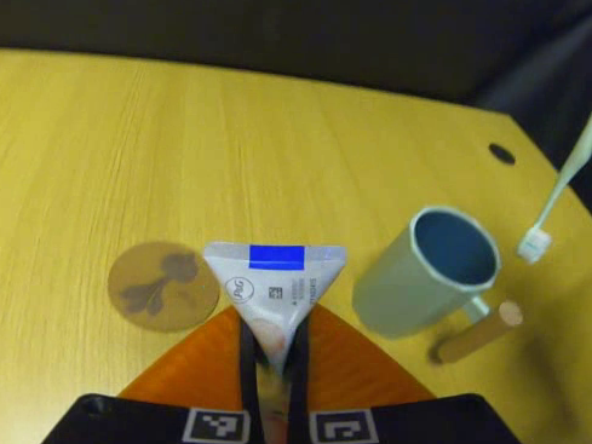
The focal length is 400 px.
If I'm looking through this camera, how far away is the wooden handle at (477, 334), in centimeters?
23.5 cm

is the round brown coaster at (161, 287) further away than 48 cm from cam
No

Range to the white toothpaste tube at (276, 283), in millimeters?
124 mm

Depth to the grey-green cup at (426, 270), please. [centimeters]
22.1 cm

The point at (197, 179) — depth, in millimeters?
334 mm

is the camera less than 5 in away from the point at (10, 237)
No

